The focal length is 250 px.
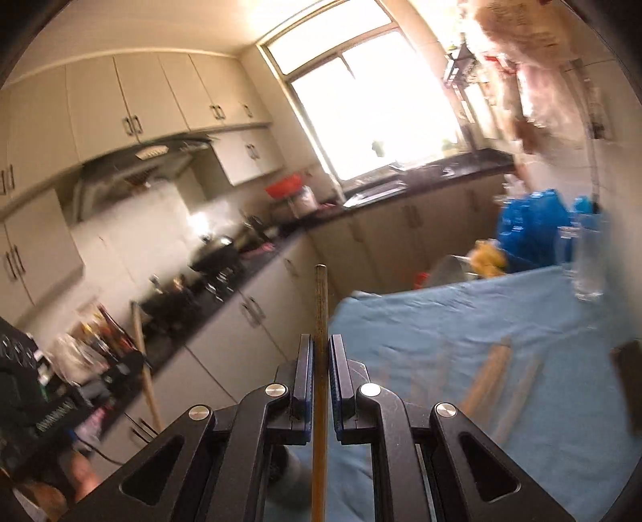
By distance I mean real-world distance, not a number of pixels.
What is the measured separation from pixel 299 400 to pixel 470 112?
1847mm

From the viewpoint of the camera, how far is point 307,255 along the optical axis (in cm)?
165.9

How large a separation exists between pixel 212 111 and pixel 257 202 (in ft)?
3.068

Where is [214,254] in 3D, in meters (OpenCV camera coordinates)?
(-0.554, -0.123, 1.256)

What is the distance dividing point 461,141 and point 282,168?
5.000 ft

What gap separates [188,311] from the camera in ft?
3.541

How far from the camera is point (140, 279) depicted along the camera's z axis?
3.845 feet

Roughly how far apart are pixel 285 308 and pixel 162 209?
1044mm

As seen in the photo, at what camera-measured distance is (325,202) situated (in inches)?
82.32

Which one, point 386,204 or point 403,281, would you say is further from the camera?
point 403,281

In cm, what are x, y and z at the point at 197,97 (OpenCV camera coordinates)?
(-81.2, -122.4, 119.6)

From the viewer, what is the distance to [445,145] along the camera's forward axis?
58.38 inches

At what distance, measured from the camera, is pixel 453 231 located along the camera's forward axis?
1.286 metres

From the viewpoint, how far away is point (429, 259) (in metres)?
1.448

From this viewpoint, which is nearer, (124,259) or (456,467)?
(456,467)

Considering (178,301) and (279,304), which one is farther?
(279,304)

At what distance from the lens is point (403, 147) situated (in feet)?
5.501

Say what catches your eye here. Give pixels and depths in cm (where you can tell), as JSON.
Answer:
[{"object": "blue cloth", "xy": [441, 321], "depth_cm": 44.7}, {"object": "clear glass", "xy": [588, 261]}]
